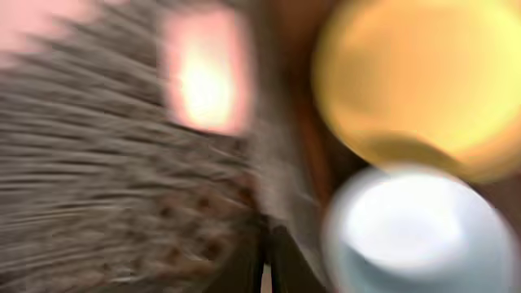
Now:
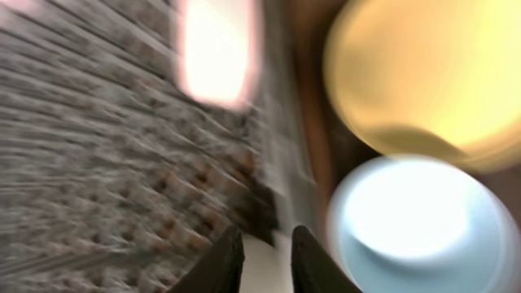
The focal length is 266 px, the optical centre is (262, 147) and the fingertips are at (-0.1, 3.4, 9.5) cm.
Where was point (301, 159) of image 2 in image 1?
[302, 180]
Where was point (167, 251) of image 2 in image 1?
[173, 278]
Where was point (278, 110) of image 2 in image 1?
[273, 131]
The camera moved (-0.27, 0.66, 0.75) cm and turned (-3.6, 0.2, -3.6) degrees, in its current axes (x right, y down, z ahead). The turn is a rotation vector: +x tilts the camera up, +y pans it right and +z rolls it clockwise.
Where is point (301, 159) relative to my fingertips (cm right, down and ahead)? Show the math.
In image 1: (302, 180)
Lens distortion: small
Corrected for the turn = (302, 180) rotated by (3.6, -0.2, 3.6) degrees = (299, 166)
Disparity in y = 166 - 159 = 7 px, too small to triangulate
Estimated depth: about 25.5 cm
Right of the camera = (x - centre x) * depth / focal length = (301 - 262) * 25.5 / 266 = 3.7 cm
Down from the camera = (y - centre y) * depth / focal length = (159 - 147) * 25.5 / 266 = 1.2 cm
Offset = (right, down, depth) - fingertips = (3.7, 1.2, 25.5) - (-0.1, 3.4, 9.5) = (3.8, -2.2, 16.0) cm
If I closed now, would that point be between the fingertips? no
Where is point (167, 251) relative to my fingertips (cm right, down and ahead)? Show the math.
In image 1: (173, 278)
Lens distortion: small
Corrected for the turn = (173, 278) rotated by (3.6, -0.2, 3.6) degrees = (167, 252)
Disparity in y = 252 - 251 = 1 px, too small to triangulate
Estimated depth: about 30.7 cm
Right of the camera: about -11.1 cm
Down from the camera: about 12.2 cm
Offset = (right, down, depth) - fingertips = (-11.1, 12.2, 30.7) - (-0.1, 3.4, 9.5) = (-11.0, 8.8, 21.2) cm
If I closed now, would that point be between the fingertips? no
